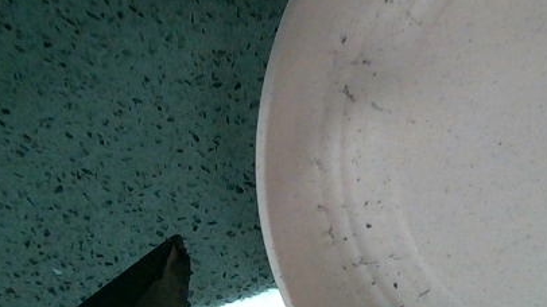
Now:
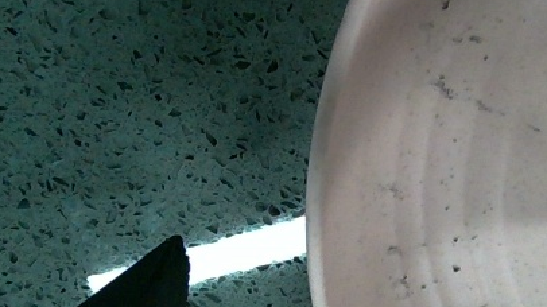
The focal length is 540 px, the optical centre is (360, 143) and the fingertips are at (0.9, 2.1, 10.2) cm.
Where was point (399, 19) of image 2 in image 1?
[313, 48]
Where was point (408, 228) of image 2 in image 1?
[331, 192]
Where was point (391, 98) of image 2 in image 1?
[312, 99]
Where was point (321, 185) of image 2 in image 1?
[265, 147]
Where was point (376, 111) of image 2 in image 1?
[302, 106]
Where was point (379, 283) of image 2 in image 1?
[311, 232]
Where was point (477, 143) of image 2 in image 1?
[375, 132]
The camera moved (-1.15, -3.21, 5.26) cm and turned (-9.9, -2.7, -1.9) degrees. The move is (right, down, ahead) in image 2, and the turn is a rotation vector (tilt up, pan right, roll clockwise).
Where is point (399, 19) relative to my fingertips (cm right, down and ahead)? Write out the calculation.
Match in image 1: (313, 48)
Lens distortion: small
Without the rotation = (313, 48) rotated by (9.9, 2.7, 1.9) degrees = (342, -53)
Parallax in y = -53 - 19 = -72 px
Pixels from centre = -53 - 143 = -196 px
Depth = (focal length × move down - pixels from centre × move ahead) / parallax = (540 × (-3.21) - (-196) × 5.26) / (-72) = (-1733.4 - (-1030.96)) / (-72) = -702.44 / (-72) = 9.8 cm
Right of the camera = (x - centre x) × depth / focal length = (399 - 360) × 9.8 / 540 = 0.7 cm
Down from the camera = (y - centre y) × depth / focal length = (19 - 143) × 9.8 / 540 = -2.3 cm
Offset = (right, down, depth) - fingertips = (0.7, -2.3, 9.8) - (0.9, 2.1, 10.2) = (-0.2, -4.4, -0.4) cm
Between the fingers? no
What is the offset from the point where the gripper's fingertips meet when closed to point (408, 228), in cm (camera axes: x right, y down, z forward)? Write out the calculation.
Match in image 1: (331, 192)
Lens distortion: small
Without the rotation = (331, 192) rotated by (9.9, 2.7, 1.9) degrees = (356, 98)
Parallax in y = 98 - 228 = -130 px
Pixels from centre = 98 - 143 = -45 px
Depth = (focal length × move down - pixels from centre × move ahead) / parallax = (540 × (-3.21) - (-45) × 5.26) / (-130) = (-1733.4 - (-236.7)) / (-130) = -1496.7 / (-130) = 11.5 cm
Right of the camera = (x - centre x) × depth / focal length = (408 - 360) × 11.5 / 540 = 1.0 cm
Down from the camera = (y - centre y) × depth / focal length = (228 - 143) × 11.5 / 540 = 1.8 cm
Offset = (right, down, depth) - fingertips = (1.0, 1.8, 11.5) - (0.9, 2.1, 10.2) = (0.1, -0.3, 1.3) cm
Between the fingers? maybe
